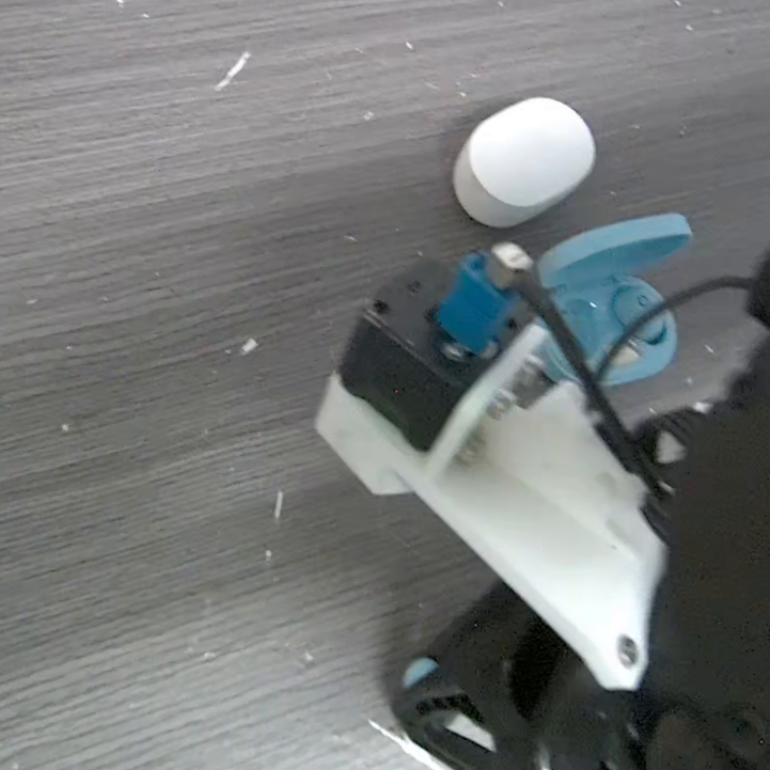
(1) Along its longest axis, how long is the closed white case seen at [521, 162]? (in inches)
Solution: 2.4 inches
(2) Determine the physical width of the closed white case seen at [521, 162]. (in inches)
Solution: 1.7 inches
(3) I'd like the distance from the camera to the closed white case seen at [521, 162]. (in inches)
Solution: 11.5 inches
(4) how far away is the open light blue charging case seen at [619, 301] from the camera in this shot
(in inches)
Solution: 11.4 inches
